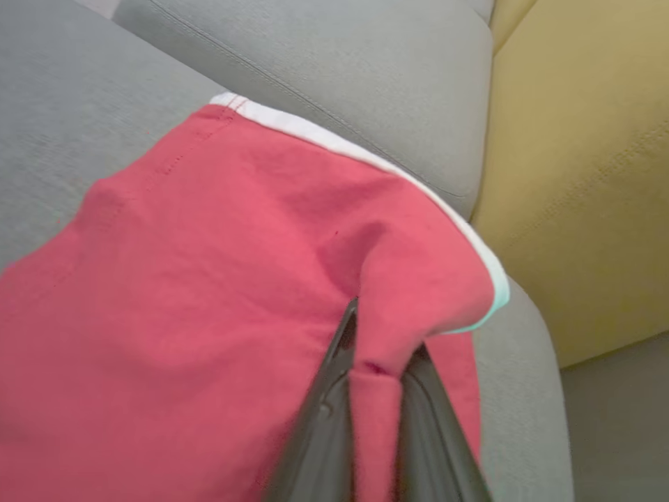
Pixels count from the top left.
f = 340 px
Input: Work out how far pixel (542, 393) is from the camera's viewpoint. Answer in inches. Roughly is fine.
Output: 12 in
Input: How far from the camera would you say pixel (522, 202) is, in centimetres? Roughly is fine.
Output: 46 cm
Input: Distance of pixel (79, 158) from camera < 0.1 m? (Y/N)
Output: N
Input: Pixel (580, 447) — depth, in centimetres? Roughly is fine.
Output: 48 cm
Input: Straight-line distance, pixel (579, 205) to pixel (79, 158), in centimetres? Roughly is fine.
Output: 47 cm
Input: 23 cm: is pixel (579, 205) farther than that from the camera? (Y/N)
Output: Y
